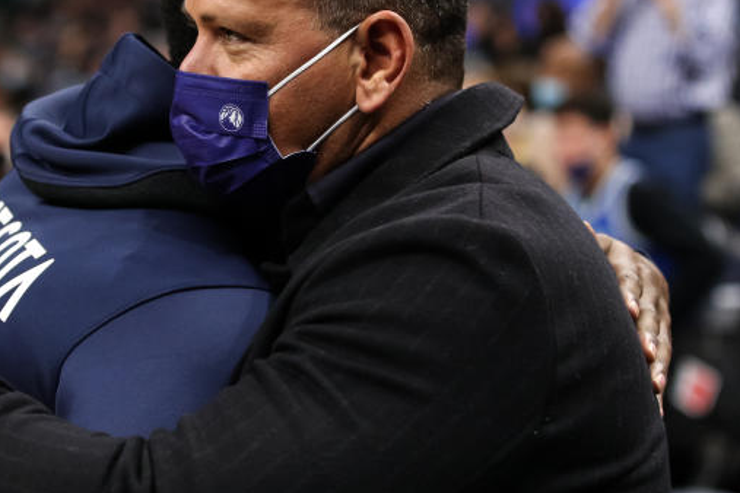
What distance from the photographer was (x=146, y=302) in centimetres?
142

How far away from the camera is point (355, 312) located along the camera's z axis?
129 centimetres

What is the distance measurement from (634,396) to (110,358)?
1.62 feet

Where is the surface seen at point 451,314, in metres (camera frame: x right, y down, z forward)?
(0.07, 0.06, 1.28)

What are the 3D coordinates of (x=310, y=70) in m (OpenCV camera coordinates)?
(-0.06, -0.18, 1.54)

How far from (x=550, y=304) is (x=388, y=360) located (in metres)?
0.16

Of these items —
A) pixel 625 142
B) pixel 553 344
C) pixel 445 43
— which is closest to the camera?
pixel 553 344

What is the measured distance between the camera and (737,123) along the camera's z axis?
21.9ft

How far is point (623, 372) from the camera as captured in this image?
1410 mm

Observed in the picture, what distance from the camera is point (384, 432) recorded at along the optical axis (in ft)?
4.10

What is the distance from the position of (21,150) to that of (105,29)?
12.3m

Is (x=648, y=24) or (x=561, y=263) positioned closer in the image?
(x=561, y=263)

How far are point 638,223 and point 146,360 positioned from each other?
12.2ft

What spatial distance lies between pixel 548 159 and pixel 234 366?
147 inches

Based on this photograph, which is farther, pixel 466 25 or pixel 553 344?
pixel 466 25

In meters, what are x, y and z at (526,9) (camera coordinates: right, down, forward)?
(0.98, -1.49, 9.53)

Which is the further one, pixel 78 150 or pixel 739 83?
pixel 739 83

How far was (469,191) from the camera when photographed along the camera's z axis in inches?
55.1

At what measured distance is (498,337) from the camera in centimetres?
128

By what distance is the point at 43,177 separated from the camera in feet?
5.22

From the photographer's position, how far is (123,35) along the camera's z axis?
1762mm

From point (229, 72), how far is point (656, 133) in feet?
17.2

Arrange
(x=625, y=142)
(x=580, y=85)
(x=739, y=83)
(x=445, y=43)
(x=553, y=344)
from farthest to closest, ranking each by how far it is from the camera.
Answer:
(x=739, y=83) > (x=625, y=142) > (x=580, y=85) > (x=445, y=43) > (x=553, y=344)
